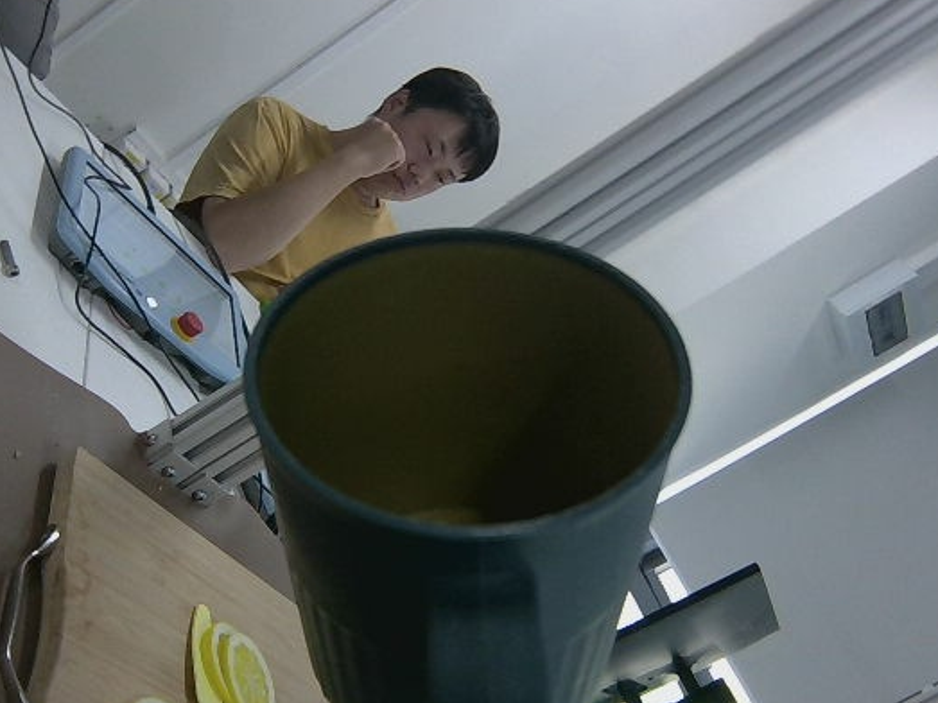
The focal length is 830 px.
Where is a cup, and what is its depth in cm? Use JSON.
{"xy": [469, 395], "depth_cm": 19.6}
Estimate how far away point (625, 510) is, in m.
0.128
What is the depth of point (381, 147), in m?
1.387
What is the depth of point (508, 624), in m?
0.121
